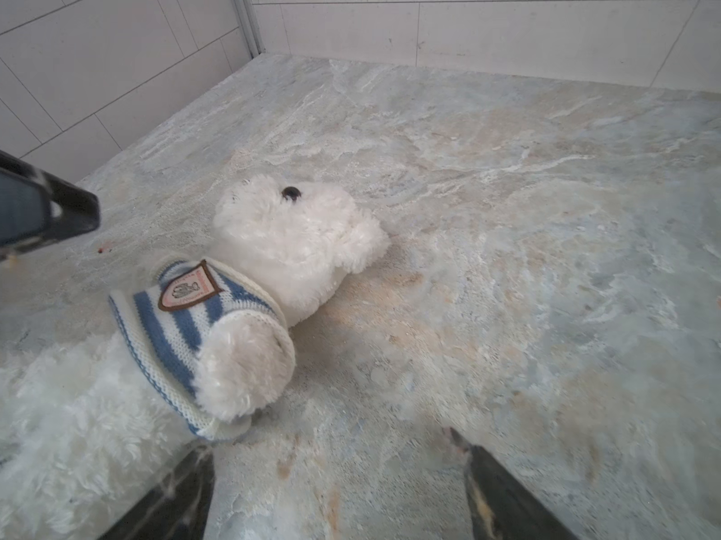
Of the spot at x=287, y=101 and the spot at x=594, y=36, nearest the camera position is the spot at x=594, y=36.
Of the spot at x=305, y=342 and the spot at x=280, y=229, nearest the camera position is the spot at x=280, y=229.
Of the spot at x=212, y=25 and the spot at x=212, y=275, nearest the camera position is the spot at x=212, y=275.
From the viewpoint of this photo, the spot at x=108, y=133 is 542 mm away.
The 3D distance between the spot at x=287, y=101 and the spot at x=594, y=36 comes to 441 mm.
